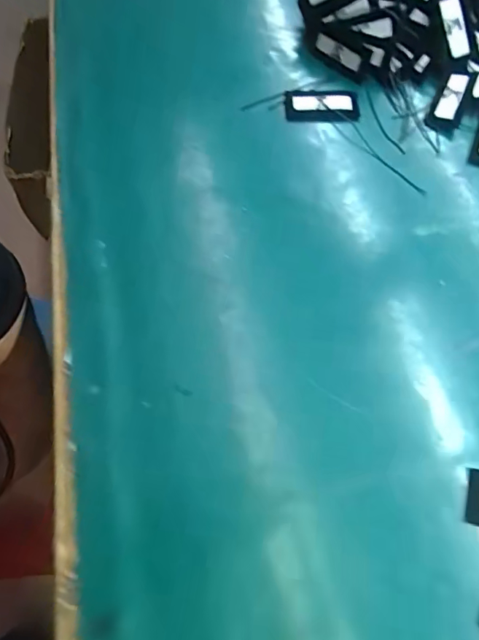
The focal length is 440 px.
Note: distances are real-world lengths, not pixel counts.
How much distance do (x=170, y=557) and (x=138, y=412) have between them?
0.09 meters

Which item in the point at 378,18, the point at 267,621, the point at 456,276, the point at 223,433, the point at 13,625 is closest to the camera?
the point at 267,621

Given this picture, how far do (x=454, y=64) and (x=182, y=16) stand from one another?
1001mm

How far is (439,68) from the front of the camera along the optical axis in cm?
41.8

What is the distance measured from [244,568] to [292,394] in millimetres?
110

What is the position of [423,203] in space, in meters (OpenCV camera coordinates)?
(0.164, -0.103, 0.367)

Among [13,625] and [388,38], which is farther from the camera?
[13,625]

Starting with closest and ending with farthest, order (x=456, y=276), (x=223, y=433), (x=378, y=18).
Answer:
(x=223, y=433) < (x=456, y=276) < (x=378, y=18)

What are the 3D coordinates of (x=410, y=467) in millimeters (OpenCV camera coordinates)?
(115, 98, 289)

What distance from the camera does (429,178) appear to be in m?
0.38

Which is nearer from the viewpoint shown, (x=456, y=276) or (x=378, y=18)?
(x=456, y=276)

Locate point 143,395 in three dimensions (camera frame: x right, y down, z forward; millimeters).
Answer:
(-66, 52, 317)

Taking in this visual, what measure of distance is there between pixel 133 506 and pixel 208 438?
0.195 ft

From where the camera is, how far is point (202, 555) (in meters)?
0.28

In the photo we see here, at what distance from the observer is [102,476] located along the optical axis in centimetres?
29.4

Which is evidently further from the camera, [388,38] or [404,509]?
[388,38]

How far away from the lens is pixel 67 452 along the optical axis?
0.30m

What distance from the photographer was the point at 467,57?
1.364ft

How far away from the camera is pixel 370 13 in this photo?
408 millimetres

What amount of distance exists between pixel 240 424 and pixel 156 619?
0.12m

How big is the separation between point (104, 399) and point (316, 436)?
5.81 inches

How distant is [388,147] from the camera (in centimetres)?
39.4

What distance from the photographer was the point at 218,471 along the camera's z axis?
29.2 cm
